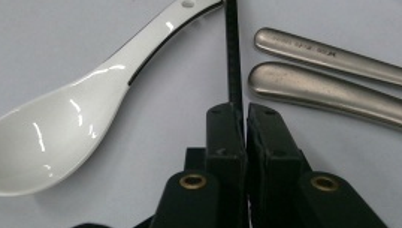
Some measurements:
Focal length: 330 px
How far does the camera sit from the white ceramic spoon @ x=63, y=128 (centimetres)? The white ceramic spoon @ x=63, y=128 sits about 13.7 cm away.
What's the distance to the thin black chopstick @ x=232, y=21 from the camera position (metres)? It's 0.156 m away.
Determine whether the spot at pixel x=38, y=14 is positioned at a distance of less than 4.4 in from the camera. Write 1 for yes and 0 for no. 0
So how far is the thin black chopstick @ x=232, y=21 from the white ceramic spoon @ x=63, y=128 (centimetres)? ~9.1 cm
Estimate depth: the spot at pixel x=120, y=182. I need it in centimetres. 13.5 cm, roughly.
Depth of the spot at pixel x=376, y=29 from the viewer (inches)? Looks like 5.9 in.
